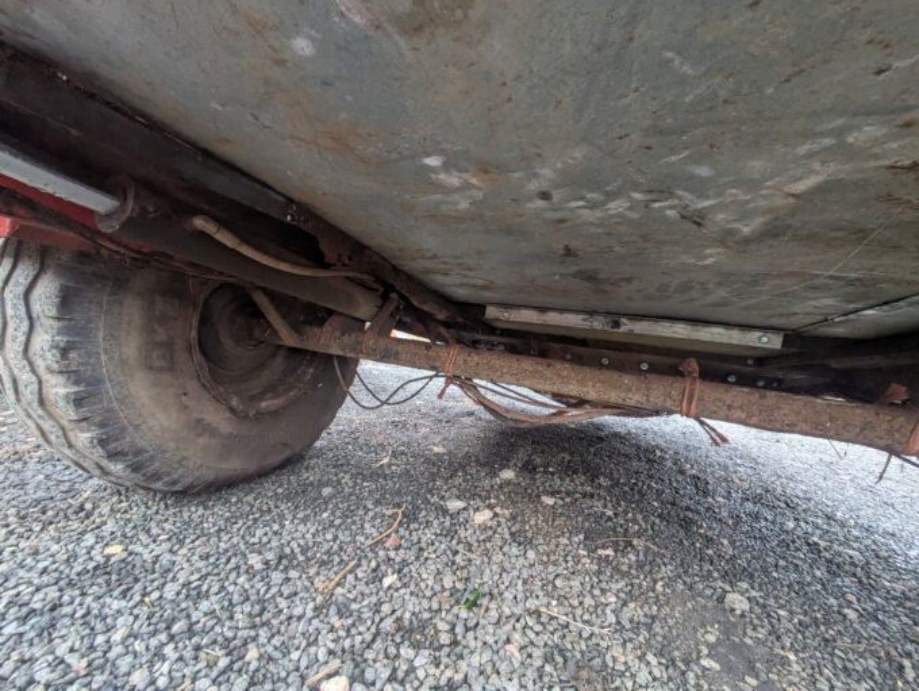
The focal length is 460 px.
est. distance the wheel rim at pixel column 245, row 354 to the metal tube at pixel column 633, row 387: 101.6 cm
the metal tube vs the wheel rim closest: the metal tube
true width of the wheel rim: 37.5 cm
